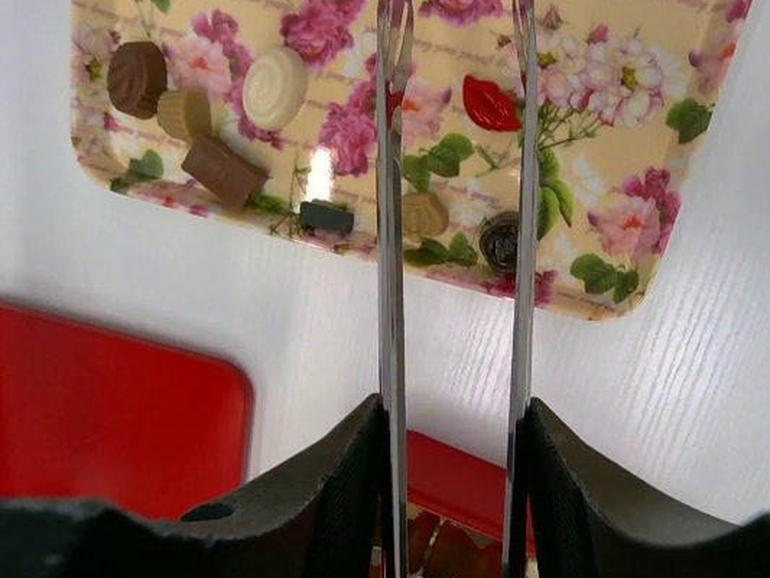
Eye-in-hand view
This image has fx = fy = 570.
- Scanning this photo from bottom to top, which do you reach first, the brown gridded insert at pixel (454, 564) or the chocolate at pixel (136, 80)?
= the brown gridded insert
- From the viewpoint of someone looking back toward the camera, is the tray at pixel (637, 62) on their left or right?
= left
- Relative to the chocolate at pixel (136, 80), is a leftward gripper move in the camera view a move away from or toward it?
= toward
- Imagine looking back at the camera from the far side of the scene. Would the chocolate at pixel (136, 80) be on your left or right compared to the brown gridded insert at pixel (454, 564)?
= right
